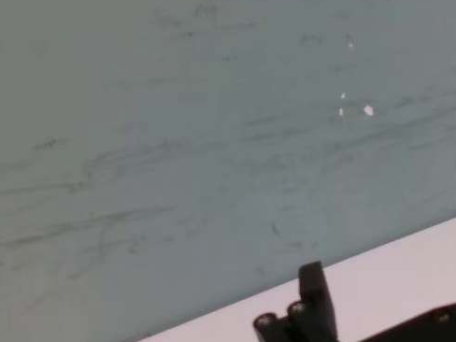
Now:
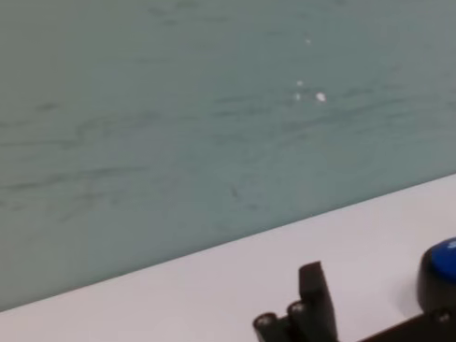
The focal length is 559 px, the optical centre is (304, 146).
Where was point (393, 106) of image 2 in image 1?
[454, 114]
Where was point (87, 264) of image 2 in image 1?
[105, 328]
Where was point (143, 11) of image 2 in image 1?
[155, 23]
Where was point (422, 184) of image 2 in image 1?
out of view
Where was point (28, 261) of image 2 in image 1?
[36, 329]
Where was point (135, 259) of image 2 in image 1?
[161, 317]
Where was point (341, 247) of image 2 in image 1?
[408, 294]
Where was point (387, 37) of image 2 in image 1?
[443, 34]
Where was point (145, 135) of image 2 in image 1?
[165, 169]
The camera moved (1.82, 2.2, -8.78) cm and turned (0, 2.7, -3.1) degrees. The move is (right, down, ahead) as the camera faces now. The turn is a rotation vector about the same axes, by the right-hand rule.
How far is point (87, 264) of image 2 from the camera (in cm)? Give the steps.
Match in image 1: (105, 328)
Lens distortion: small
Without the rotation = (105, 328) rotated by (0, -2.7, 3.1) degrees = (65, 319)
Shift in y = 319 − 264 = 55 px
Pixels from centre = 319 − 146 = 173 px
Depth = (focal length × move down − pixels from centre × move ahead) ÷ shift = (559 × 2.2 − 173 × (-8.78)) ÷ 55 = (1229.8 − (-1518.94)) ÷ 55 = 2748.74 ÷ 55 = 50.0 cm
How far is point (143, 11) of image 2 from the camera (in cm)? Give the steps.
Match in image 1: (155, 23)
Lens distortion: small
Without the rotation = (155, 23) rotated by (0, -2.7, 3.1) degrees = (133, 13)
Shift in x = 133 − 143 = -10 px
Pixels from centre = 133 − 304 = -171 px
Depth = (focal length × move right − pixels from centre × move ahead) ÷ shift = (559 × 1.82 − (-171) × (-8.78)) ÷ (-10) = (1017.38 − 1501.38) ÷ (-10) = -484 ÷ (-10) = 48.4 cm
